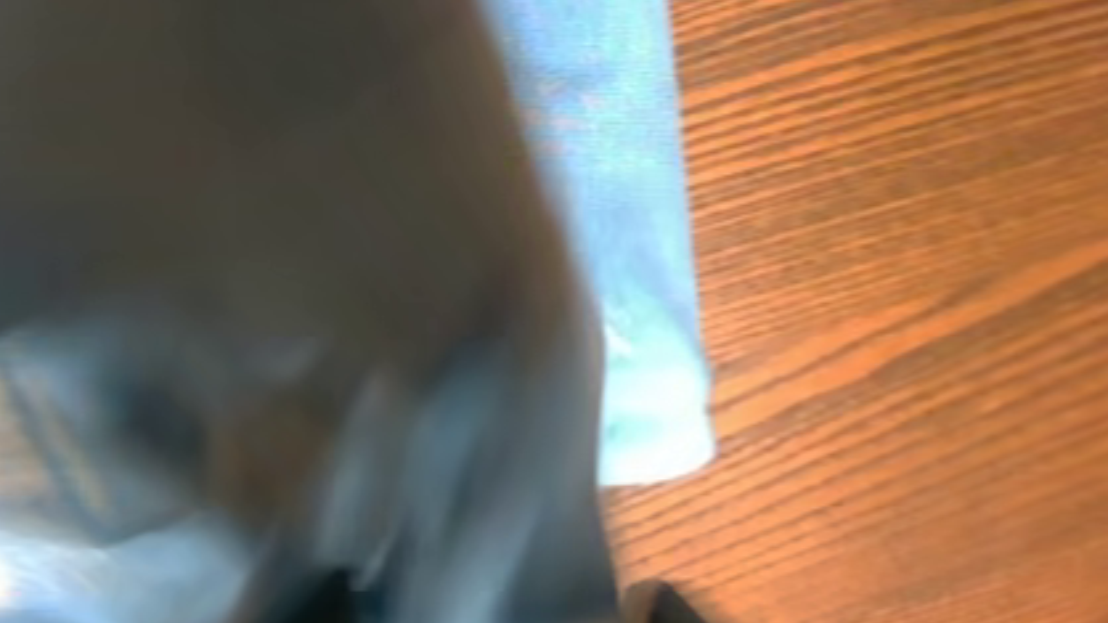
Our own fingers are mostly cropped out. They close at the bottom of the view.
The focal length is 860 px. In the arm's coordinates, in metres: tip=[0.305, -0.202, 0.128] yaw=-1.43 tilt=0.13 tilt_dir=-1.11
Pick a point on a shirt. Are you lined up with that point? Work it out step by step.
Shirt: at (581, 94)
Where the gripper would land: (436, 236)
Offset right in the picture ≈ 0.035 m
Offset up in the picture ≈ 0.033 m
Picture right, in the arm's axes = (cos(yaw), sin(yaw)) = (cos(-1.43), sin(-1.43)) = (0.140, -0.990)
Picture up, in the arm's axes = (-sin(yaw), cos(yaw)) = (0.990, 0.140)
Move = offset right * picture right + offset up * picture up = 0.035 * (0.140, -0.990) + 0.033 * (0.990, 0.140) = (0.038, -0.030) m
New position = tip + move = (0.305, -0.202) + (0.038, -0.030) = (0.343, -0.232) m
Distance to move = sqrt(0.038^2 + (-0.030)^2) = 0.048 m
Lined up (within 0.02 m)? 0.048 >= 0.02, so no
